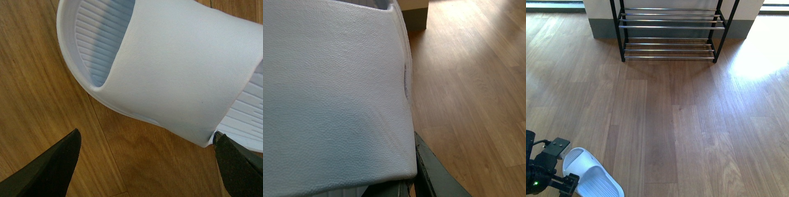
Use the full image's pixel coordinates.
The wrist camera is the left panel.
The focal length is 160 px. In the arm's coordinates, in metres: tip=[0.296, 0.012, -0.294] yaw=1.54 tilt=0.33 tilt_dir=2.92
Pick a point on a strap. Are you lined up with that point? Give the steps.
Strap: pixel (177, 70)
Spot straight below the gripper: (142, 125)
Gap right in the picture ≈ 0.014 m
Gap up in the picture ≈ 0.040 m
Picture right, in the arm's axes = (cos(yaw), sin(yaw)) = (cos(1.54), sin(1.54)) = (0.031, 1.000)
Picture up, in the arm's axes = (-sin(yaw), cos(yaw)) = (-1.000, 0.031)
Move = gap right * picture right + gap up * picture up = 0.014 * (0.031, 1.000) + 0.040 * (-1.000, 0.031) = (-0.040, 0.015) m
Goal = tip + move = (0.296, 0.012) + (-0.040, 0.015) = (0.256, 0.027) m
Distance to move = sqrt((-0.040)^2 + 0.015^2) = 0.043 m
Lined up (within 0.02 m)? 0.043 >= 0.02, so no
